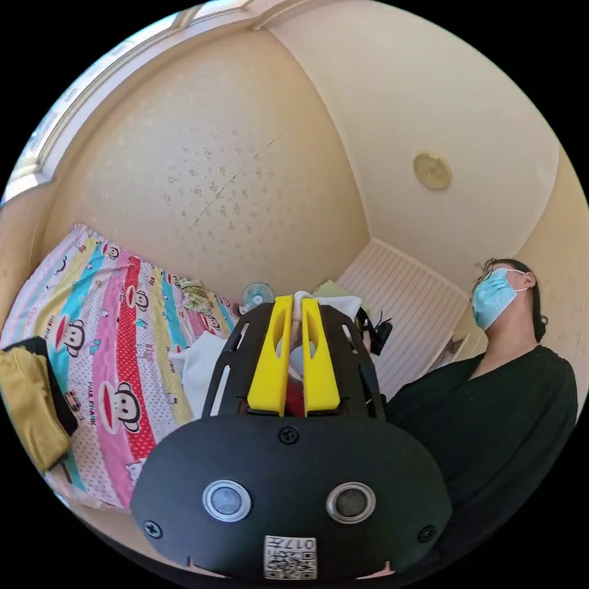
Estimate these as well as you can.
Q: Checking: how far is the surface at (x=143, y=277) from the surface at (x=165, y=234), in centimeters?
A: Just about 40.4 centimeters.
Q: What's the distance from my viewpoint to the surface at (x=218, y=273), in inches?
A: The camera is 62.6 inches from the surface at (x=218, y=273).
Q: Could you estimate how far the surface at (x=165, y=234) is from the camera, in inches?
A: Estimated at 43.2 inches.
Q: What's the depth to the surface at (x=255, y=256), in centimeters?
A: That's 171.6 centimeters.
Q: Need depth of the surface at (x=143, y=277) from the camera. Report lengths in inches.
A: Its depth is about 37.1 inches.
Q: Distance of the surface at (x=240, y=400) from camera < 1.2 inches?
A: no
